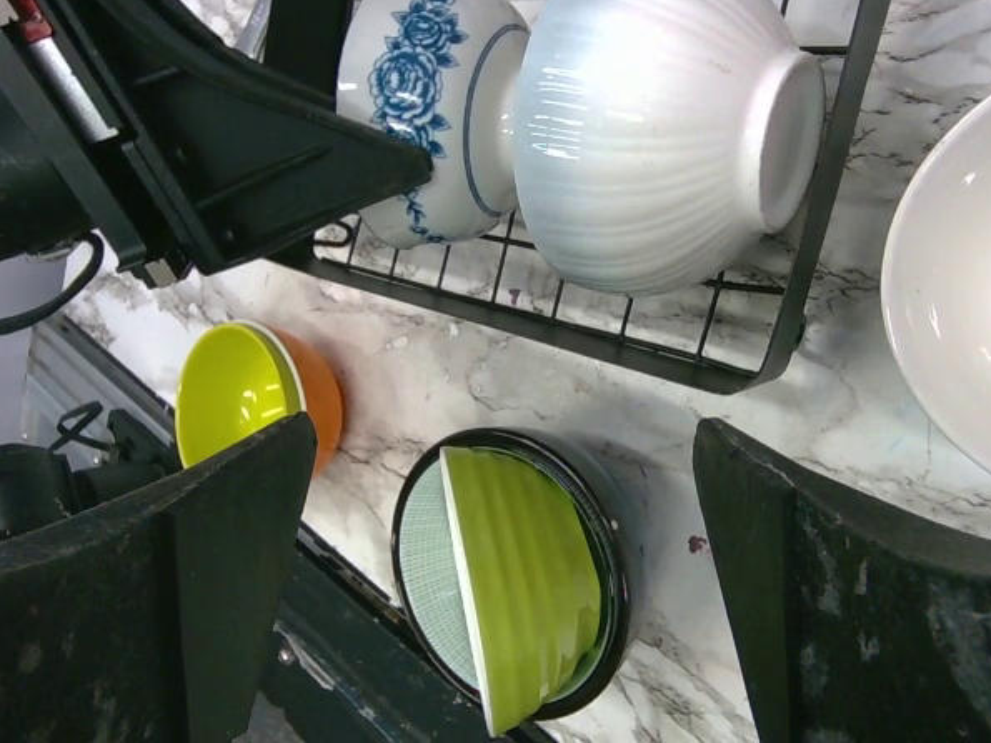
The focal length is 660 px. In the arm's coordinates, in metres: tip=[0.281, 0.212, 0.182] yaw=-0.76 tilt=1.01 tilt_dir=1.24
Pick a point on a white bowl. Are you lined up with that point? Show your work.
White bowl: pixel (670, 94)
Going straight down, the gripper lands at: (724, 392)
Gap right in the picture ≈ 0.025 m, after correcting for the viewing angle (in raw pixels, the point is left of the landing spot)
Gap up in the picture ≈ 0.087 m
Picture right, in the arm's axes = (cos(yaw), sin(yaw)) = (cos(-0.76), sin(-0.76)) = (0.725, -0.689)
Picture up, in the arm's axes = (-sin(yaw), cos(yaw)) = (0.689, 0.725)
Move = gap right * picture right + gap up * picture up = 0.025 * (0.725, -0.689) + 0.087 * (0.689, 0.725) = (0.078, 0.046) m
Target = tip + move = (0.281, 0.212) + (0.078, 0.046) = (0.359, 0.258) m
Length of the move = sqrt(0.078^2 + 0.046^2) = 0.091 m
Lined up (within 0.02 m)? 0.091 >= 0.02, so no
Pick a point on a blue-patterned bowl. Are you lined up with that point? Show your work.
Blue-patterned bowl: pixel (437, 42)
Going straight down, the gripper lands at: (724, 392)
Gap right in the picture ≈ -0.063 m
Gap up in the picture ≈ 0.128 m
Picture right, in the arm's axes = (cos(yaw), sin(yaw)) = (cos(-0.76), sin(-0.76)) = (0.725, -0.689)
Picture up, in the arm's axes = (-sin(yaw), cos(yaw)) = (0.689, 0.725)
Move = gap right * picture right + gap up * picture up = -0.063 * (0.725, -0.689) + 0.128 * (0.689, 0.725) = (0.043, 0.136) m
Target = tip + move = (0.281, 0.212) + (0.043, 0.136) = (0.324, 0.348) m
Length of the move = sqrt(0.043^2 + 0.136^2) = 0.143 m
Lined up (within 0.02 m)? 0.143 >= 0.02, so no
